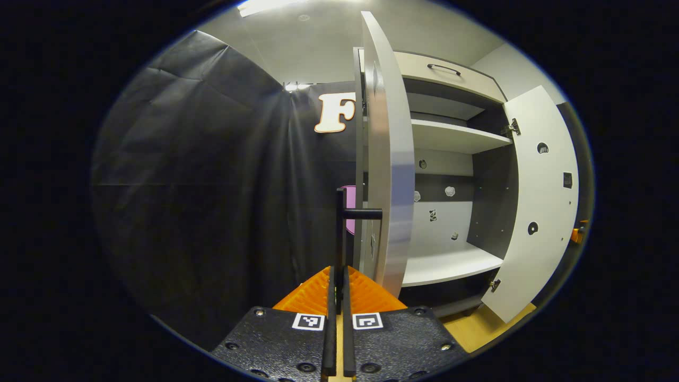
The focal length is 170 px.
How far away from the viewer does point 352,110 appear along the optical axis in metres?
0.803

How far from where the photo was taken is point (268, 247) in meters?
0.740

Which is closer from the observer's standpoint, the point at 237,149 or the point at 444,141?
the point at 444,141

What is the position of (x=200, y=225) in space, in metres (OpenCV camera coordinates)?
(-0.410, 0.108, 0.371)

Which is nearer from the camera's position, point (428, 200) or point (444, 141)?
point (444, 141)

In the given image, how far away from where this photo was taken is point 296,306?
2.86 inches

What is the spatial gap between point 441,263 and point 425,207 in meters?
0.255

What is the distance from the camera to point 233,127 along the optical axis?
49.0 cm

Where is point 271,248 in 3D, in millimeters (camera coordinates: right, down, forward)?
(-343, 312, 770)

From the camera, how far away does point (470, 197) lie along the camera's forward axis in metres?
0.562

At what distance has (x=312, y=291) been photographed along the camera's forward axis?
0.093 metres

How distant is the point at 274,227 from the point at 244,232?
24.1 centimetres

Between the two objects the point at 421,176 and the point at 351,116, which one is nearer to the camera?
the point at 421,176

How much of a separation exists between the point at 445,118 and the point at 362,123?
0.496m

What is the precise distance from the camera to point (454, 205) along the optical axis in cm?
57.8

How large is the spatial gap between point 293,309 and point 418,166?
0.635 meters

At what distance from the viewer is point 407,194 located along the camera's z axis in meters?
0.099

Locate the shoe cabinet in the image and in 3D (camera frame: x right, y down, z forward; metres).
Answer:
[451,138], at (0.322, -0.181, 0.388)
